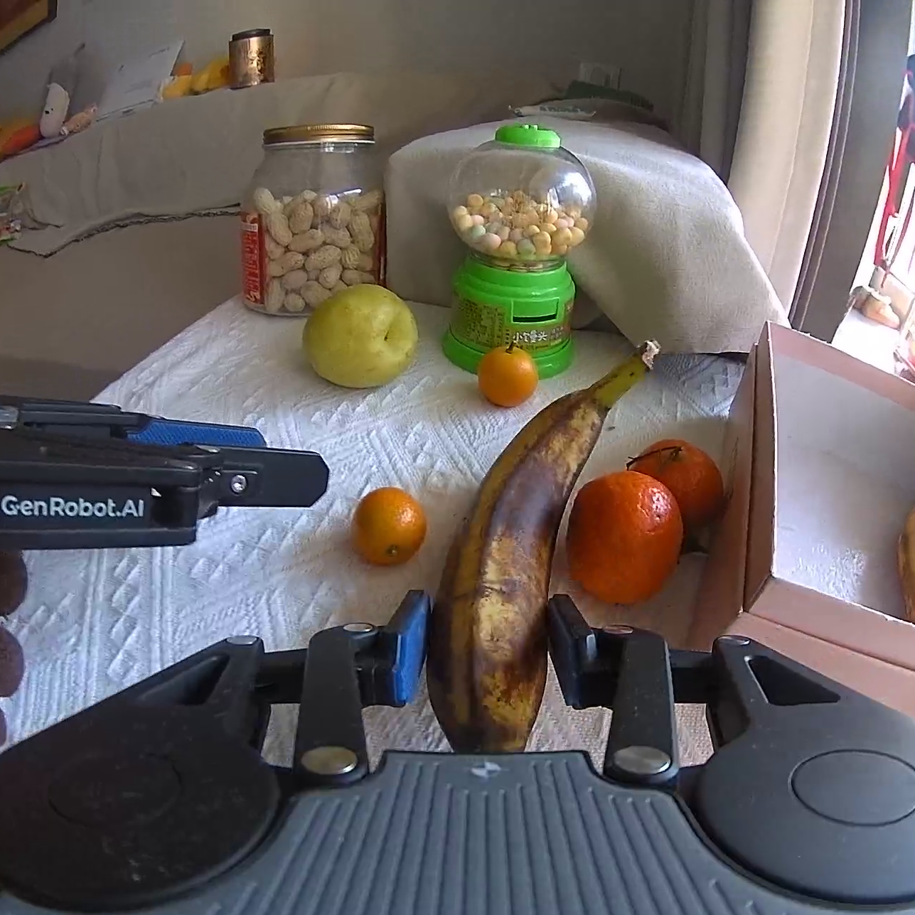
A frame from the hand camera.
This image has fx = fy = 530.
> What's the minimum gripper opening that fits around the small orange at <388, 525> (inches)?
1.2
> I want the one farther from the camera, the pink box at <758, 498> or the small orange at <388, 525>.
small orange
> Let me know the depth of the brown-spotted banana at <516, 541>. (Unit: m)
0.142
